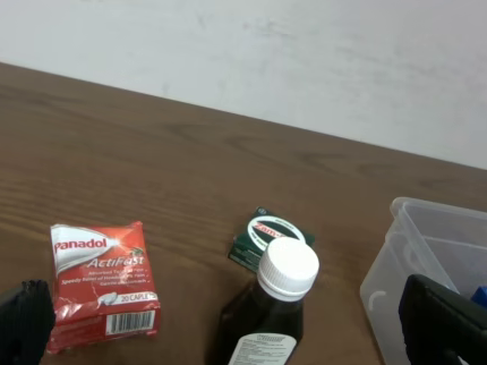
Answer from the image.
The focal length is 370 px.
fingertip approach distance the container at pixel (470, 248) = 180mm
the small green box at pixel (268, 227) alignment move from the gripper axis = right 48mm / down 133mm
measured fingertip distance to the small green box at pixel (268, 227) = 260mm
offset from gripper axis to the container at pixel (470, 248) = right 217mm / down 129mm
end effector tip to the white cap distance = 108mm
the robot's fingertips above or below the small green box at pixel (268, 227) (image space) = below
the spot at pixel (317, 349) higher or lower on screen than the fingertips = lower
